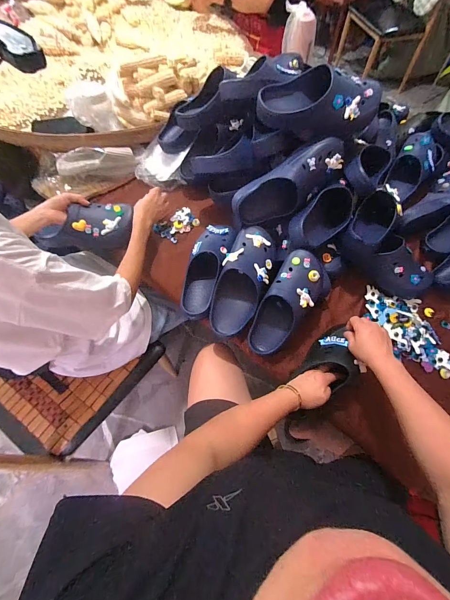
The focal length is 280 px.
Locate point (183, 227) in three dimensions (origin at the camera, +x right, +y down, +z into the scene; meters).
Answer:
(-0.120, -0.215, 0.836)

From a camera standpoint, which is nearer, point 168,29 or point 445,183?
point 445,183

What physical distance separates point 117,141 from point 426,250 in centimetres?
97.7

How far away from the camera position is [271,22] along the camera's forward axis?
1316 mm

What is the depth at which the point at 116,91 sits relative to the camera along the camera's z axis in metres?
0.901

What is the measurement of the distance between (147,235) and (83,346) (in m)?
0.316

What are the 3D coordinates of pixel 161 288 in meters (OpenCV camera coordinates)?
(-0.184, -0.035, 0.844)

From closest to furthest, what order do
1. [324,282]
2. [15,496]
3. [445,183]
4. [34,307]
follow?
[34,307] < [324,282] < [445,183] < [15,496]

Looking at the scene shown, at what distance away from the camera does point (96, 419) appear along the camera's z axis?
2.756 feet

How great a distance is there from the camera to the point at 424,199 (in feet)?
2.590

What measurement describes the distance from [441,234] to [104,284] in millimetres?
882

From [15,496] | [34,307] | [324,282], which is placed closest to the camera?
[34,307]

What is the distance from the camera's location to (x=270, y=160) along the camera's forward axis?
0.700 meters

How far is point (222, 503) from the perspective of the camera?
0.912ft

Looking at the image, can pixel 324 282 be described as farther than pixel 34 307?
Yes

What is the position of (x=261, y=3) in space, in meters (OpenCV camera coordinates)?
(0.155, -1.239, 1.141)

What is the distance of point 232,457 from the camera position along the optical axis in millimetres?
436

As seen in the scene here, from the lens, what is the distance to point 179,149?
2.931 feet

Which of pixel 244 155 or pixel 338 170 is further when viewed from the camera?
pixel 244 155

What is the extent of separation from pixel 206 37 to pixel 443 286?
4.576 feet

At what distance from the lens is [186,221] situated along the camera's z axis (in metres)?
0.839

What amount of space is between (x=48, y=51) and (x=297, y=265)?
4.434ft

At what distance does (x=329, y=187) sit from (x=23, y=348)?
763mm
